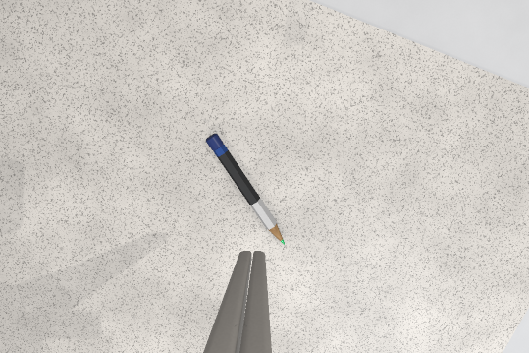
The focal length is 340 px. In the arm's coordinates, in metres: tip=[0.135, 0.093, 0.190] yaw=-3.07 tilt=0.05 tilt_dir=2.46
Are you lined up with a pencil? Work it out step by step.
Pencil: pixel (243, 185)
Spot straight below the gripper: (257, 176)
Error right in the picture ≈ -0.009 m
Error up in the picture ≈ -0.003 m
Picture right, in the arm's axes = (cos(yaw), sin(yaw)) = (cos(-3.07), sin(-3.07)) = (-0.997, -0.072)
Picture up, in the arm's axes = (-sin(yaw), cos(yaw)) = (0.072, -0.997)
Move = error right · picture right + error up · picture up = -0.009 · (-0.997, -0.072) + (-0.003) · (0.072, -0.997) = (0.009, 0.004) m
Goal = tip + move = (0.135, 0.093) + (0.009, 0.004) = (0.144, 0.097) m
Distance to move = √(0.009² + 0.004²) = 0.010 m
Lined up (within 0.02 m)? 0.010 < 0.02, so yes
